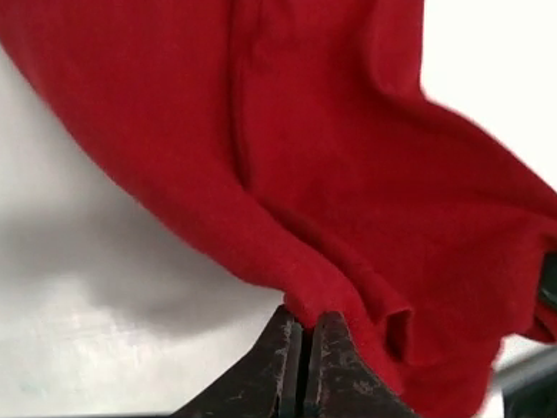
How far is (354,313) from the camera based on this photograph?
0.544ft

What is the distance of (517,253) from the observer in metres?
0.193

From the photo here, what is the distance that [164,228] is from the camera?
0.772 ft

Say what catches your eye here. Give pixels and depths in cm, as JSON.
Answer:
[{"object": "cloth", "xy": [333, 126], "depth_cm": 24.5}]

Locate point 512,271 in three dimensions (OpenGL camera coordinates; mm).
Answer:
(83, -22, -191)

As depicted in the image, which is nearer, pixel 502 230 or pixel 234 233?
pixel 234 233

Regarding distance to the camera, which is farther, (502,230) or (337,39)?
(337,39)

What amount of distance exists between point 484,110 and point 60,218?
263mm

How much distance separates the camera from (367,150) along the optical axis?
24.3 centimetres

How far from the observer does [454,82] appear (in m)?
0.336

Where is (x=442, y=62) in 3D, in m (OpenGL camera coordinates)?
(0.096, 0.086, -0.329)

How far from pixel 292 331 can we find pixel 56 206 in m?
0.124

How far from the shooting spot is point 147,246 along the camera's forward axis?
0.759 feet

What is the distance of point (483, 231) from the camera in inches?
8.09

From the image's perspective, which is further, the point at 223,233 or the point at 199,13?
the point at 199,13

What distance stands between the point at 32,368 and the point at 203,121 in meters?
0.111

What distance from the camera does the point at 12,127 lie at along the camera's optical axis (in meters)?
0.204

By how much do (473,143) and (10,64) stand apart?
17.3cm
